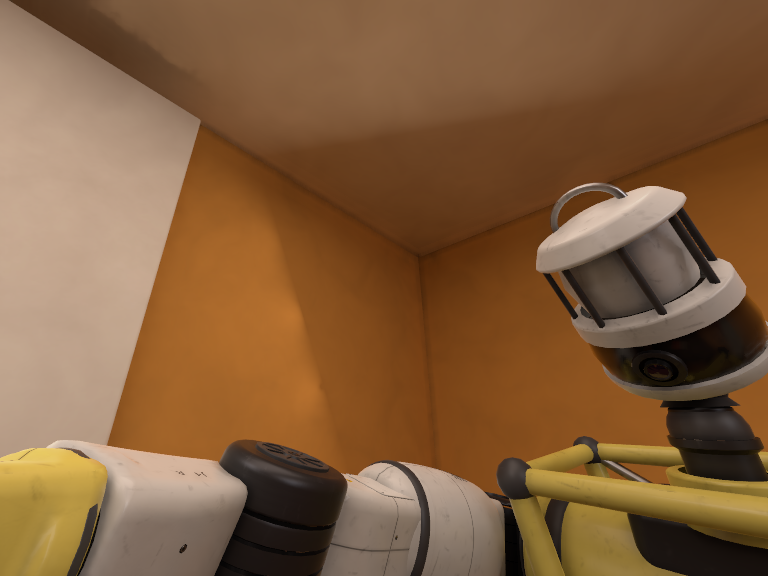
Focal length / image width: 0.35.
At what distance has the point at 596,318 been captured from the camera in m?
0.366

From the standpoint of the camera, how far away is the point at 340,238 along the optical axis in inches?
86.72

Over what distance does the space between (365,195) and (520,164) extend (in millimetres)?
1058

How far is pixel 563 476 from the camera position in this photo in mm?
381

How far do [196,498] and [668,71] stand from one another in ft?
7.350

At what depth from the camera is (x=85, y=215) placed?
0.952 metres

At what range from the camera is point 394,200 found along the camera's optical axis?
7.246 feet

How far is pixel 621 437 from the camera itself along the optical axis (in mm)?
1694

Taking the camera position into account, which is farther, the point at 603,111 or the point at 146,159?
the point at 603,111

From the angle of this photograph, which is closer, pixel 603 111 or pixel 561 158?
pixel 603 111

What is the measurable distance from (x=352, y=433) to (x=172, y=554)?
1794 millimetres

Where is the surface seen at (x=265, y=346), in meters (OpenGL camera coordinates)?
(-0.612, -0.302, -1.521)

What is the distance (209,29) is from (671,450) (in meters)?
1.921

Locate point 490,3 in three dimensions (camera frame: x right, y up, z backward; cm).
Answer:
(41.5, 110.8, -114.6)

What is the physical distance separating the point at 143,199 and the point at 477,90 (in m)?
1.548

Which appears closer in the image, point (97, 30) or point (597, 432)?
point (97, 30)

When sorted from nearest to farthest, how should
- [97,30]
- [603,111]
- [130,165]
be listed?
1. [130,165]
2. [97,30]
3. [603,111]

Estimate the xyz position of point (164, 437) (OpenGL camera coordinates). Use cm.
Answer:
(-83.2, -56.7, -111.5)

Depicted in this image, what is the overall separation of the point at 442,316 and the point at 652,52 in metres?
2.008

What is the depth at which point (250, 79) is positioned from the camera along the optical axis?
1377 mm

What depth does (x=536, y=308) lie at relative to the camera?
217.9cm

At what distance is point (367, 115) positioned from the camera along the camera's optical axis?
1.565 meters

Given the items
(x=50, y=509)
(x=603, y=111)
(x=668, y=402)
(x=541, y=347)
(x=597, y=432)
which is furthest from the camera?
(x=541, y=347)
